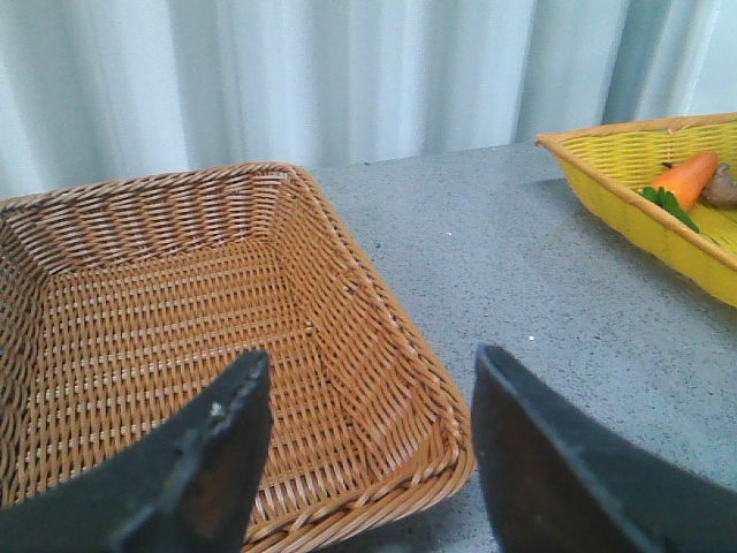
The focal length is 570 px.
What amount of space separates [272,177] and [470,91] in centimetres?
33.6

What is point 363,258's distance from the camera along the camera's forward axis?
0.356 metres

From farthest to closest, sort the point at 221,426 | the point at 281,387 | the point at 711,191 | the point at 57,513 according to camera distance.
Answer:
the point at 711,191 > the point at 281,387 > the point at 221,426 > the point at 57,513

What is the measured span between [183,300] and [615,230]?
384mm

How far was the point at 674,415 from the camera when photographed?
341 millimetres

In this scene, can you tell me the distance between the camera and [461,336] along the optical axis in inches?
15.61

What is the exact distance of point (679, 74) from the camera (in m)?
0.788

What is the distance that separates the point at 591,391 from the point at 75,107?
0.537 m

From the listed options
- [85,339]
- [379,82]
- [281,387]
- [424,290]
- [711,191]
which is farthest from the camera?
[379,82]

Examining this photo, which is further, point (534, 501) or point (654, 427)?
point (654, 427)

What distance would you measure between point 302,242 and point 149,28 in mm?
280

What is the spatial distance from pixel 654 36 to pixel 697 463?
613 mm

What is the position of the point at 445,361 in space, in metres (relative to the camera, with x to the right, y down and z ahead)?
(0.050, 0.071, 0.374)

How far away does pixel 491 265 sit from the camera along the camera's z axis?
47.6 centimetres

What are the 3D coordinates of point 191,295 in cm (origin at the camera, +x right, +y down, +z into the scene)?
(-12.7, 3.0, 40.8)

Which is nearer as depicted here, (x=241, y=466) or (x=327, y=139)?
(x=241, y=466)

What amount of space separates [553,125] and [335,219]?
490 millimetres

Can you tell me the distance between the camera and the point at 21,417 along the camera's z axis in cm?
31.2

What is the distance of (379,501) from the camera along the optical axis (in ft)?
0.714

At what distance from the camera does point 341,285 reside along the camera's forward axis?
0.355 metres

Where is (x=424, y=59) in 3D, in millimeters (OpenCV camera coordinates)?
(62, -217, 637)

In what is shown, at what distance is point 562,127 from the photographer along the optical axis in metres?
0.776
